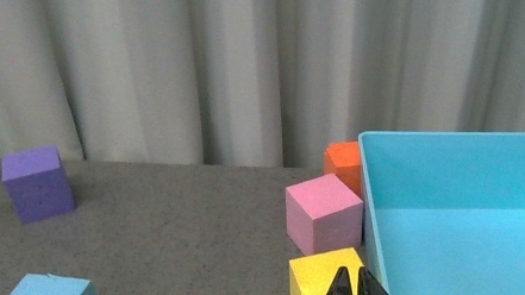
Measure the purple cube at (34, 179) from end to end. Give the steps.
Real size ~ 8.0 cm
Edges: (25, 151), (46, 216)
Size in pixels = sqrt((46 - 25)**2 + (216 - 151)**2) = 68 px
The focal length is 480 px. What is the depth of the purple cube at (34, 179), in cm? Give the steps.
Depth = focal length * real size / size in pixels = 480 * 8.0 / 68 = 56.5 cm
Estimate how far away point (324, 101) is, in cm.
63.5
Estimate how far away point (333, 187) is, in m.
0.49
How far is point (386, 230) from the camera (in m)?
0.53
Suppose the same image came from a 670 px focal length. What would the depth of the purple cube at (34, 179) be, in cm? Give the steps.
Depth = focal length * real size / size in pixels = 670 * 8.0 / 68 = 78.8 cm
